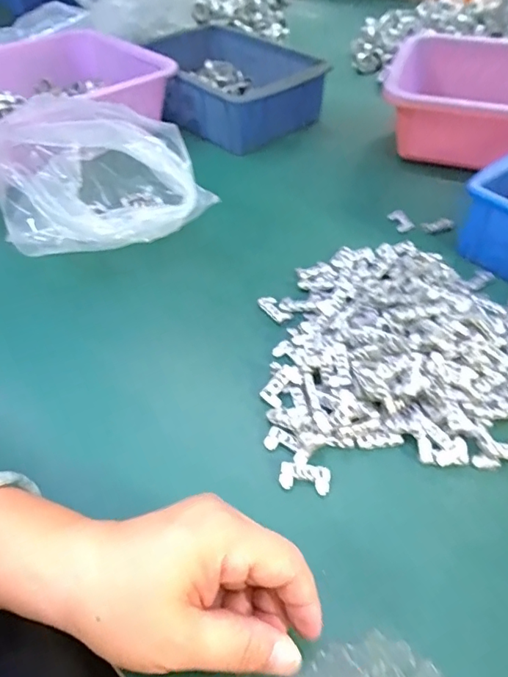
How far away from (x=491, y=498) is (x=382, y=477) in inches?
2.63

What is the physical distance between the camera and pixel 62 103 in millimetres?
417

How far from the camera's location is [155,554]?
0.652 ft

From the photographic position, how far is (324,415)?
0.324 metres

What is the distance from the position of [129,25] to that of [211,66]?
13.7 centimetres

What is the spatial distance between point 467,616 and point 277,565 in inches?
4.83

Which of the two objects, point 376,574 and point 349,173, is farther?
point 349,173

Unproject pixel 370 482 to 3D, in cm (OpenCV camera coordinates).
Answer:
(7.4, 9.2, 30.7)

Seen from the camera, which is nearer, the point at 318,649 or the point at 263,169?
the point at 318,649

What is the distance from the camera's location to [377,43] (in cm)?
79.8

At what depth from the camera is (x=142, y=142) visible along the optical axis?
0.429m

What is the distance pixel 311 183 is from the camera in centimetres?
56.5

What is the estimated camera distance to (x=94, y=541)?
0.692 feet

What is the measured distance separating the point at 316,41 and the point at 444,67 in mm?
441

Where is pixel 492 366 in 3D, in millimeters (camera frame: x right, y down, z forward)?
(170, 20, 344)

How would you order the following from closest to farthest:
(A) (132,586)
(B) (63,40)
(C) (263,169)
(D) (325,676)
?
(A) (132,586), (D) (325,676), (C) (263,169), (B) (63,40)

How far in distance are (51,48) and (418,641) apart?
776 millimetres

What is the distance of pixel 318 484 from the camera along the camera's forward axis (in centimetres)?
30.2

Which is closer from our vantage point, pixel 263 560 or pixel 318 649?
pixel 263 560

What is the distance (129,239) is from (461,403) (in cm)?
29.7

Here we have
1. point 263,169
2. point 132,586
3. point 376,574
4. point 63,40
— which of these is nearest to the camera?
point 132,586

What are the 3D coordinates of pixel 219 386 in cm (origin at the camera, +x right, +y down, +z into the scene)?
(-2.6, 3.7, 36.8)

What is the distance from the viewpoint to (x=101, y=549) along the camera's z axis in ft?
0.678
